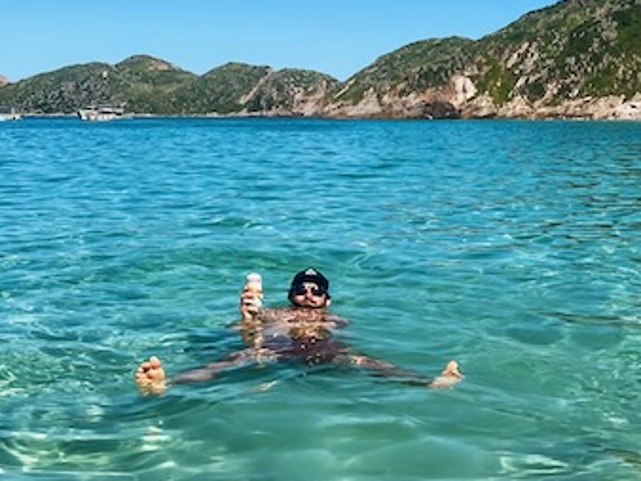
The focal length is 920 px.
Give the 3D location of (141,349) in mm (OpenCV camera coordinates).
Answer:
(-2522, 1554, 13062)

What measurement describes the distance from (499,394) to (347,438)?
2.38 m

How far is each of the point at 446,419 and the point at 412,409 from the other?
453 mm

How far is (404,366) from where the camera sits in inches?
479

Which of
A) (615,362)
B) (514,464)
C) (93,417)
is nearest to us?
(514,464)

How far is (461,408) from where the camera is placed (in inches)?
401

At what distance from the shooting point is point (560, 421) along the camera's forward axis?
9.77 m

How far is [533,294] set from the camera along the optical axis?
16.4 m

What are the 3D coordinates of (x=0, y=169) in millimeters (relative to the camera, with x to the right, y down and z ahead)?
(-18599, -4098, 54737)

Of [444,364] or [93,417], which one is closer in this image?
[93,417]

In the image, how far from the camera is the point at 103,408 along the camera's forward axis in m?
10.3

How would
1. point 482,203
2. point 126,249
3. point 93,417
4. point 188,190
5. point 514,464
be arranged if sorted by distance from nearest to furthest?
point 514,464 → point 93,417 → point 126,249 → point 482,203 → point 188,190

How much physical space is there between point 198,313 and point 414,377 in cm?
545

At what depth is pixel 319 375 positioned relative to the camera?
37.4 ft

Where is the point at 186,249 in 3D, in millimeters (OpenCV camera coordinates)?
(-3206, 225, 22325)

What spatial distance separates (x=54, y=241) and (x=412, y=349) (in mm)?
13327

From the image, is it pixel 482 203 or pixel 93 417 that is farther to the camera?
pixel 482 203

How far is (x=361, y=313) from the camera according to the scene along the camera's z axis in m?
15.4

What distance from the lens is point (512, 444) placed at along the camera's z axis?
9.08m

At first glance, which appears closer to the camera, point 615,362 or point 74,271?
point 615,362

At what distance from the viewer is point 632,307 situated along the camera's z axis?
15.1m

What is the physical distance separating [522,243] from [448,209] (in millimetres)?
8642

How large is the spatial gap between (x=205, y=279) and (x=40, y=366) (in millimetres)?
6766
